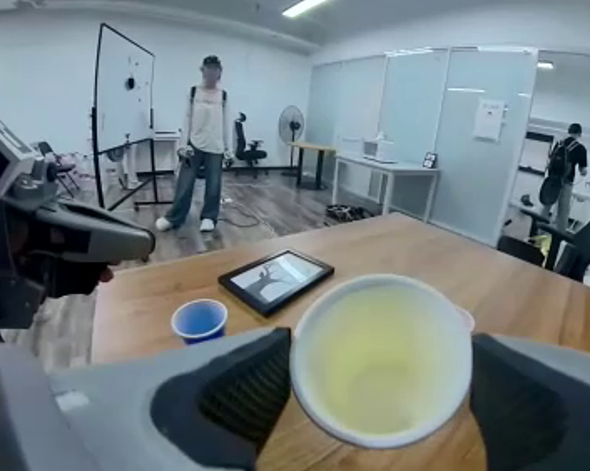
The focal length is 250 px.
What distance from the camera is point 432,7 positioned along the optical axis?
2.34 meters

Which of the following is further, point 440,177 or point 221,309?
point 440,177

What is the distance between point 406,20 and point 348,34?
139.5cm

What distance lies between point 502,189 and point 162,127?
5425mm

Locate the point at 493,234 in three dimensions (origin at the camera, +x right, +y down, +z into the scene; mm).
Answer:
(2330, 40, 2392)

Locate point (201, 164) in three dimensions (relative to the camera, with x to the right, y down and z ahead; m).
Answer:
(-0.962, -0.688, 2.553)

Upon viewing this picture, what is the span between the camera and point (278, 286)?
21.01 inches

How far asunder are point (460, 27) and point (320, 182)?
11.190 feet

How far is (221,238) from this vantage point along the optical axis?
2.61 m

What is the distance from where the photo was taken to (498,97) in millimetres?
1993

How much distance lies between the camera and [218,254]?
673 millimetres

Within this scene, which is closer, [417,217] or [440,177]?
[440,177]

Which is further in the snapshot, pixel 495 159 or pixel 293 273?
pixel 495 159

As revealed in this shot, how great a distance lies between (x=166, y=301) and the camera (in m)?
0.50

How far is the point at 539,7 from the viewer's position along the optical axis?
1.22m

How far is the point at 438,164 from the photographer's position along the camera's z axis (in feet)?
9.42

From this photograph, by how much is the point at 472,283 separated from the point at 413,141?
128.36 inches

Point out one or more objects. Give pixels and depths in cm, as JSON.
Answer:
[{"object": "pale yellow cup", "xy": [381, 364], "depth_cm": 9.6}, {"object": "person", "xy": [204, 164], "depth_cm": 253.9}]
